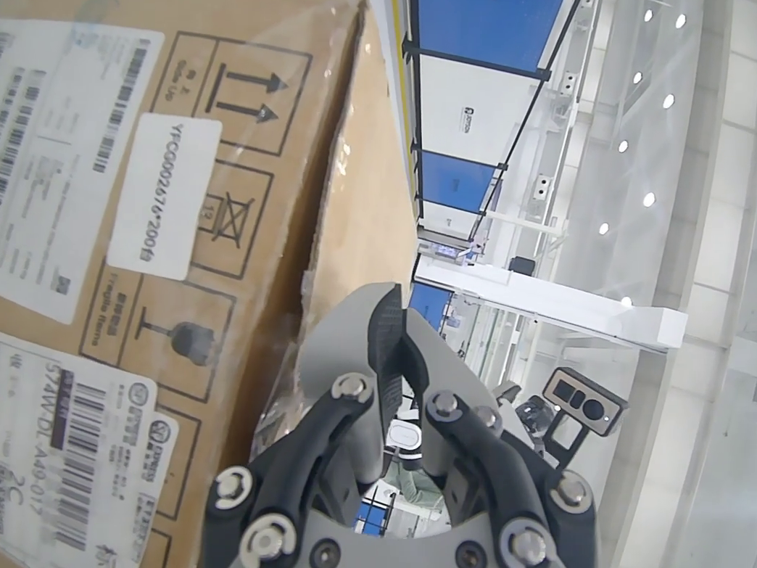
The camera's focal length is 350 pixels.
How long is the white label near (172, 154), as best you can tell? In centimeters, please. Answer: 4.8 cm
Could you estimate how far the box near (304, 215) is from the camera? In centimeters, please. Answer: 10.4 cm
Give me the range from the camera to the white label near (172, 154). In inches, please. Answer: 3.9 in
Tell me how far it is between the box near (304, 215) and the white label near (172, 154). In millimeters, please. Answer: 43 mm
